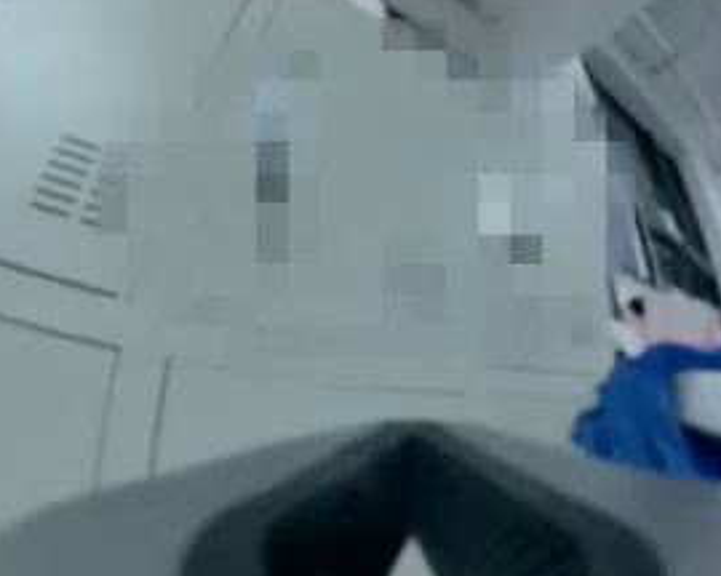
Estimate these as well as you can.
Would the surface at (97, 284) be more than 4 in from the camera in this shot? Yes
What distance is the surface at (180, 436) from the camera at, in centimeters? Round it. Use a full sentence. Looking through the camera, the surface at (180, 436) is about 25 cm away.
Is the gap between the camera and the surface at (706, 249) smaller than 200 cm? No
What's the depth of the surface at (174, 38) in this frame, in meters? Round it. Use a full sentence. The surface at (174, 38) sits 0.31 m from the camera.
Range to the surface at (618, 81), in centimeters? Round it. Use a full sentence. The surface at (618, 81) has a depth from the camera of 328 cm.
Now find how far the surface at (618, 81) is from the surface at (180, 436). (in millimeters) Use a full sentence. The Euclidean distance from the surface at (180, 436) to the surface at (618, 81) measures 4636 mm.
